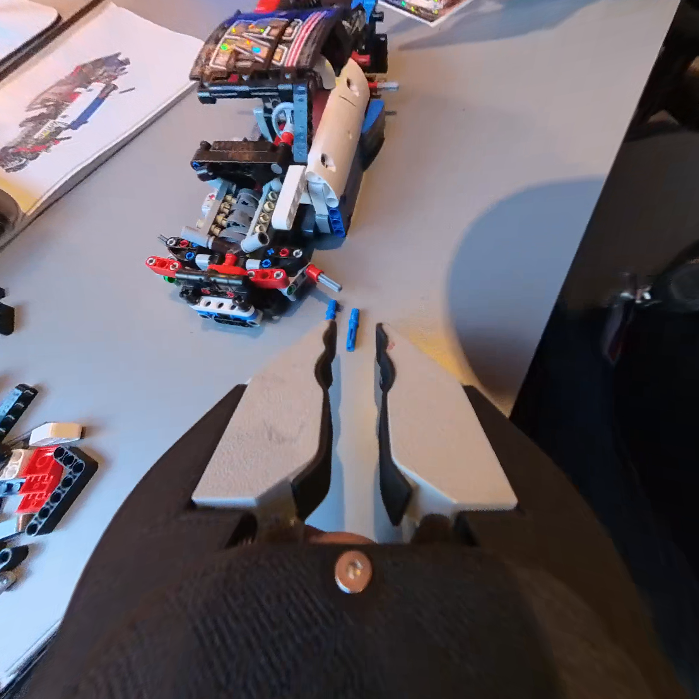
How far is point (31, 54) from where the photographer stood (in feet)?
1.190

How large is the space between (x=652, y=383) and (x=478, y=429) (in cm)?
11.8

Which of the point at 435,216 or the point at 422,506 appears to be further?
the point at 435,216

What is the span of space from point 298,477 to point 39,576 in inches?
7.32

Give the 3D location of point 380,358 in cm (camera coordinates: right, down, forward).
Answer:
(1.3, 0.4, 12.0)

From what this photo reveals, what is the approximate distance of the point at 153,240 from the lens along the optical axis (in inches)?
9.02

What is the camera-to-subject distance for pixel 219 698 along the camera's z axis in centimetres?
3.8

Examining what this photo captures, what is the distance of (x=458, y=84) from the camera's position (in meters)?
0.245

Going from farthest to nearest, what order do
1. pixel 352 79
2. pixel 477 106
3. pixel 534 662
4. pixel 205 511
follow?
pixel 477 106, pixel 352 79, pixel 205 511, pixel 534 662

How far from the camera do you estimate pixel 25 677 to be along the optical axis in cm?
13.6

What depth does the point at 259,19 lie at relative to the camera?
18.6 cm

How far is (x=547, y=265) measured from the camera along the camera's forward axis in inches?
6.97

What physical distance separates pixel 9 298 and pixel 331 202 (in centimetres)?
24.0

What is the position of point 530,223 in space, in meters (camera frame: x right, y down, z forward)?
(0.112, -0.077, 0.189)

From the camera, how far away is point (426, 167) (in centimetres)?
21.8

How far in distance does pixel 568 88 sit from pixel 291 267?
0.807 ft

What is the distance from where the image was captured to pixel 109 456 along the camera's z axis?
174mm

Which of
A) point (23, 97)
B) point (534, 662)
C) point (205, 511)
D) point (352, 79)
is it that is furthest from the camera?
point (23, 97)

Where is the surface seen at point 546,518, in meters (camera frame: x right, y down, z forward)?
(0.039, 0.033, 0.059)

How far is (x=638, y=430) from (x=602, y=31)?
31.1 cm

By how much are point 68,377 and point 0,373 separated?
5.0 cm

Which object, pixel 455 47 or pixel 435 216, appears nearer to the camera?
pixel 435 216

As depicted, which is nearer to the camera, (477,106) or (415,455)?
(415,455)
